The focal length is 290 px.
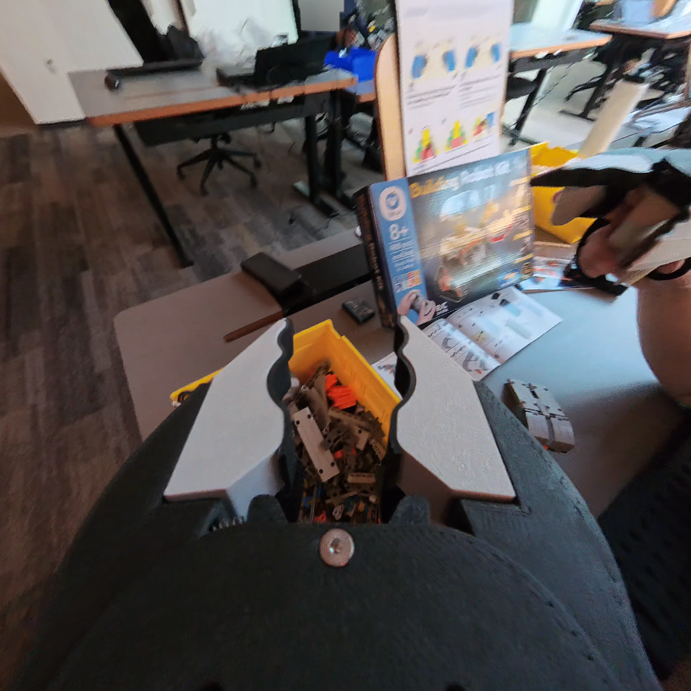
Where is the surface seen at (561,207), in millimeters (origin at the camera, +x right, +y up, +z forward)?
(201, 128, 269)

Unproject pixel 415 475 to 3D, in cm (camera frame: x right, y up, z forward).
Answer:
(1.6, -3.0, 6.8)

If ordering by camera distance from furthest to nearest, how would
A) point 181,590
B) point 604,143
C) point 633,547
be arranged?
point 604,143
point 633,547
point 181,590

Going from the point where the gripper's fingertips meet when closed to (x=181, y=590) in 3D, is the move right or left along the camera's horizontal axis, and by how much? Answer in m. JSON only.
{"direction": "left", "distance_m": 0.025}

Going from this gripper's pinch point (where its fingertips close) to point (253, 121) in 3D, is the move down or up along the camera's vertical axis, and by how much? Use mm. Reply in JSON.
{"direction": "up", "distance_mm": 1044}

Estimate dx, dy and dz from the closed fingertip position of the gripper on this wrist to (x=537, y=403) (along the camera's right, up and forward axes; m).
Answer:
(0.270, -0.096, 0.253)

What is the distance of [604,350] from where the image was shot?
50.1 cm

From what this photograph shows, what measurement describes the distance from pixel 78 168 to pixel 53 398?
2.405 m

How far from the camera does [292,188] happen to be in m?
2.297

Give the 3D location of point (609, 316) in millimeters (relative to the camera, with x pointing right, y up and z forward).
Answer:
(503, 56, 551)

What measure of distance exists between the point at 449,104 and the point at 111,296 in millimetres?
1785

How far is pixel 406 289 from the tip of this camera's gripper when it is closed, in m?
0.332

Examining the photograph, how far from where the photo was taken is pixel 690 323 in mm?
342

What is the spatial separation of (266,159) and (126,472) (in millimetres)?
3131

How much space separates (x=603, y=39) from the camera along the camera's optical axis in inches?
89.04

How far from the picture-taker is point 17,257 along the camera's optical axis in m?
1.738

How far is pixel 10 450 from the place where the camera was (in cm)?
106.5

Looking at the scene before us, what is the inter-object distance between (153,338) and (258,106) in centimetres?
141.6

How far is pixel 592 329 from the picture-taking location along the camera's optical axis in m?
0.530

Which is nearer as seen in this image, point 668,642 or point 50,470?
point 668,642

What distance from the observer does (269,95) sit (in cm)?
129.2

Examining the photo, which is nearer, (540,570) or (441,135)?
(540,570)

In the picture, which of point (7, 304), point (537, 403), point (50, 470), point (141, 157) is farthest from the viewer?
point (141, 157)

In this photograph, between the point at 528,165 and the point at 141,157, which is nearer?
the point at 528,165

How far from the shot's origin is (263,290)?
578 millimetres

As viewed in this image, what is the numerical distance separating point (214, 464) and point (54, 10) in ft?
15.107

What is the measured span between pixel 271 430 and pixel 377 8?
13.284ft
